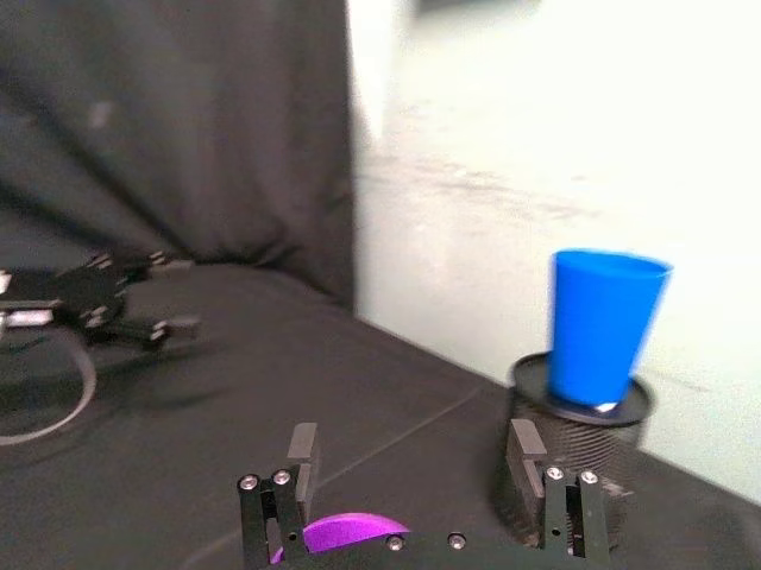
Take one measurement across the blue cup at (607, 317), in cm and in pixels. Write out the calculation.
True span ≈ 9.7 cm
Edges: (601, 405), (613, 253)
Span in pixels = √((613 - 601)² + (405 - 253)²) = 152 px
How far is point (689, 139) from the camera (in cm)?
54.7
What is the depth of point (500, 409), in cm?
43.9
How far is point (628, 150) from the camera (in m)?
0.60
